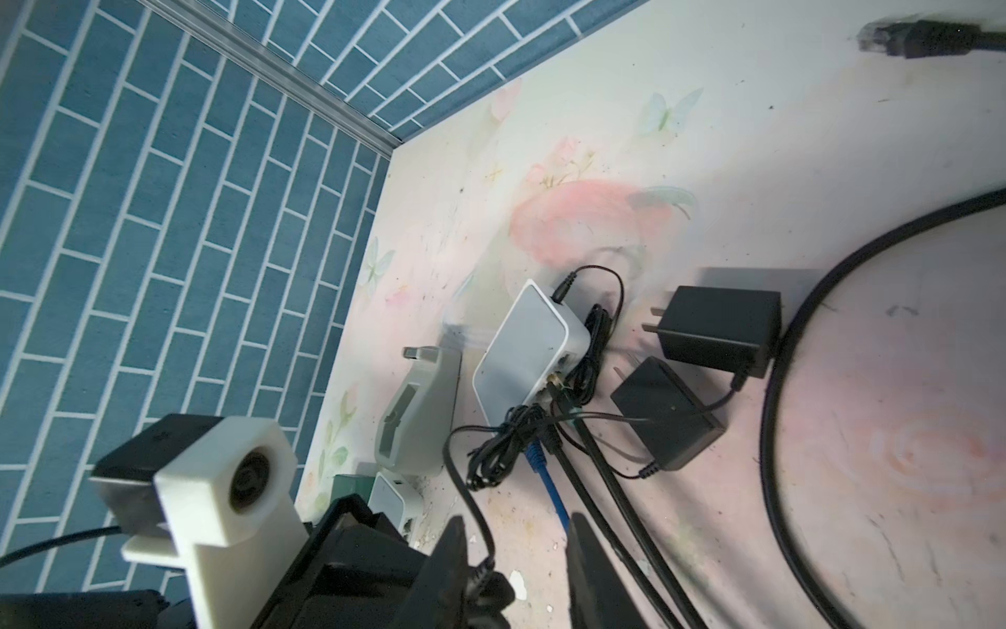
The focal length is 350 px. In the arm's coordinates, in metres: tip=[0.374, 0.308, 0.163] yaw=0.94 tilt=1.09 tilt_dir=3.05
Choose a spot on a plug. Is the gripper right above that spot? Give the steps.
Plug: pixel (655, 394)
Where the gripper would land: (698, 509)
Offset right in the picture ~ -0.002 m
Offset up in the picture ~ 0.055 m
Picture right, in the arm's axes = (cos(yaw), sin(yaw)) = (cos(0.94), sin(0.94)) = (0.590, 0.808)
Picture up, in the arm's axes = (-sin(yaw), cos(yaw)) = (-0.808, 0.590)
Move = offset right * picture right + offset up * picture up = -0.002 * (0.590, 0.808) + 0.055 * (-0.808, 0.590) = (-0.046, 0.031) m
Goal = tip + move = (0.374, 0.308) + (-0.046, 0.031) = (0.328, 0.339) m
Distance to move = sqrt((-0.046)**2 + 0.031**2) = 0.055 m
Lined up (within 0.02 m)? 0.055 >= 0.02, so no
